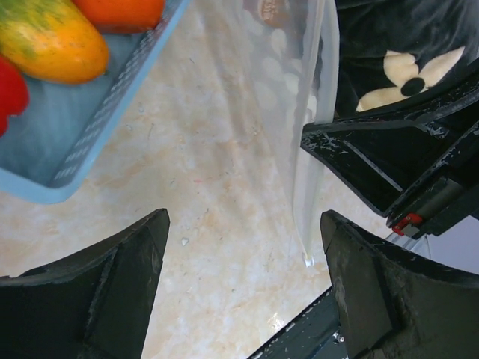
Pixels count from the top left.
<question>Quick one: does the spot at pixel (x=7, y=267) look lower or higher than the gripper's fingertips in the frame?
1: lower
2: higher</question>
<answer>1</answer>
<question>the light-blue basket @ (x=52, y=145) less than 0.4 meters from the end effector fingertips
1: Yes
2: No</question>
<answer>1</answer>
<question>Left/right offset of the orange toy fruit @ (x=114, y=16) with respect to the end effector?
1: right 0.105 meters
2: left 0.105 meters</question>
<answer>2</answer>
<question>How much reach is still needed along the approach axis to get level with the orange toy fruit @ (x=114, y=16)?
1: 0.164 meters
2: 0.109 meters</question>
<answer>1</answer>
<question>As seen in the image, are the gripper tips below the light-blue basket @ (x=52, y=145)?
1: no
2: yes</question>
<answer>2</answer>
